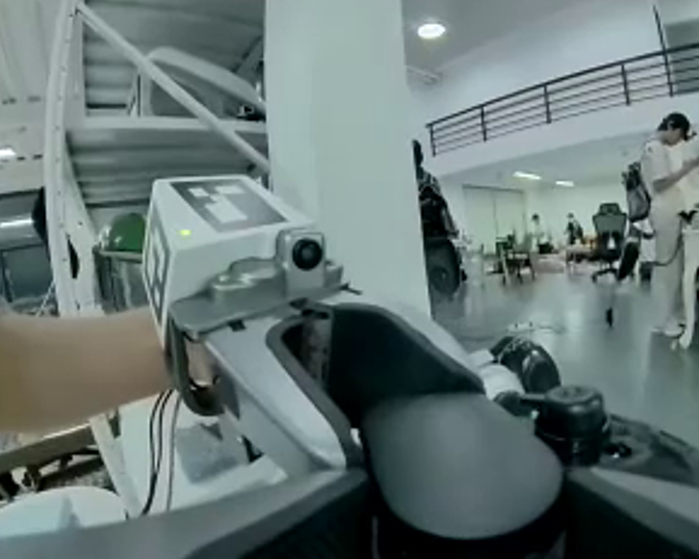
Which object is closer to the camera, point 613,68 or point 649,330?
point 649,330

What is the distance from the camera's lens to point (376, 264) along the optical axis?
0.760 metres

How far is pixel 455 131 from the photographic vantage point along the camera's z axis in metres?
6.729

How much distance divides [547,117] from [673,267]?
15.337 ft

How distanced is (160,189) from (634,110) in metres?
6.498

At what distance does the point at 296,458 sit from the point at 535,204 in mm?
6948

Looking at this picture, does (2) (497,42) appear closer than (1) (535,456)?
No

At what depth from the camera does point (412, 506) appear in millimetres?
99

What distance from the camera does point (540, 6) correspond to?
4.926 metres

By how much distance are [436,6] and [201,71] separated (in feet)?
21.349

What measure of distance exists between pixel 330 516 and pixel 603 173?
6.824m

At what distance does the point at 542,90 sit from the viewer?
5.342 m

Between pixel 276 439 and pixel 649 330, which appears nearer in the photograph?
pixel 276 439

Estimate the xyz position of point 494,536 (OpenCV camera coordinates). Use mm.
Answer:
(35, 70, 81)

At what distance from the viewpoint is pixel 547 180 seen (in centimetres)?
576.1

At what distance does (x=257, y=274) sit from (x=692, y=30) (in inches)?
292.83

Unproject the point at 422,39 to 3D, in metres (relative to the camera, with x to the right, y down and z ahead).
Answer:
(1.132, -4.583, 6.203)

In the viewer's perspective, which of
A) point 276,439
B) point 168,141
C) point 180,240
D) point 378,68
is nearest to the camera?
point 276,439

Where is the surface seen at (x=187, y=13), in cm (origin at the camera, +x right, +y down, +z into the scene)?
(-52.0, -76.2, 96.2)

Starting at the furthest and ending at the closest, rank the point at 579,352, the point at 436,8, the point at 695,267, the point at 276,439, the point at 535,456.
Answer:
the point at 436,8 > the point at 579,352 > the point at 695,267 > the point at 276,439 > the point at 535,456

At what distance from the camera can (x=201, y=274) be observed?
18.3cm

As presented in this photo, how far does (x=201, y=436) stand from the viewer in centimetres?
90.1

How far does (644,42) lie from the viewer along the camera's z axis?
13.043ft
